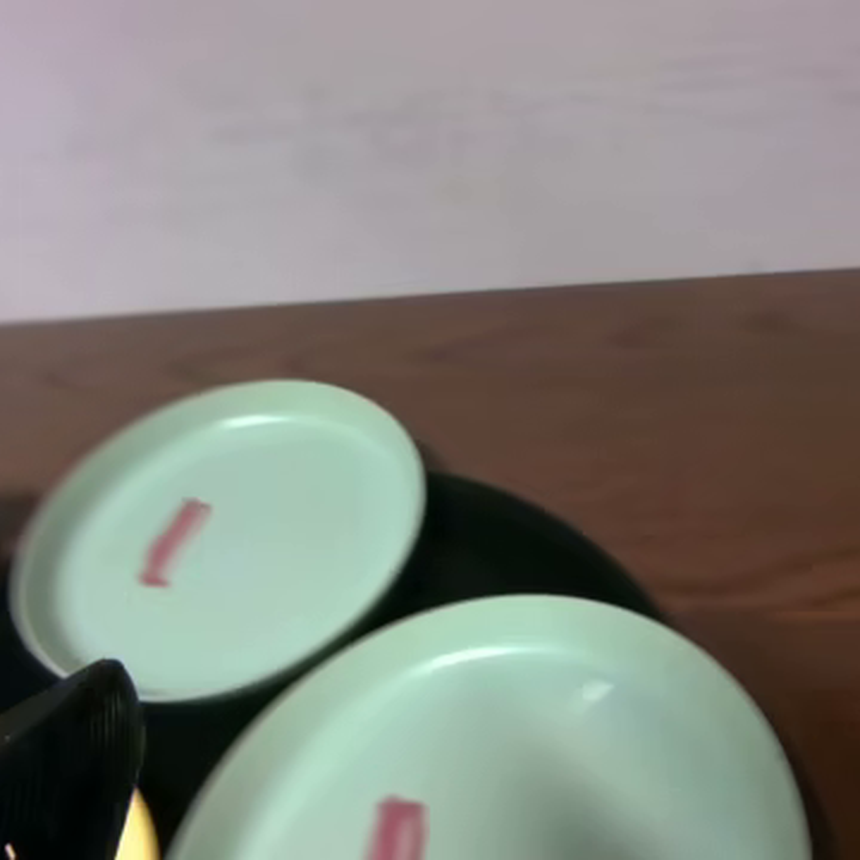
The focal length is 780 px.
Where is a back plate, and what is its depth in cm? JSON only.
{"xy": [223, 538], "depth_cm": 36.7}
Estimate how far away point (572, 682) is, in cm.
27.7
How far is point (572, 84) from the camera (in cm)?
52.9
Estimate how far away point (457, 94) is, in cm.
54.2
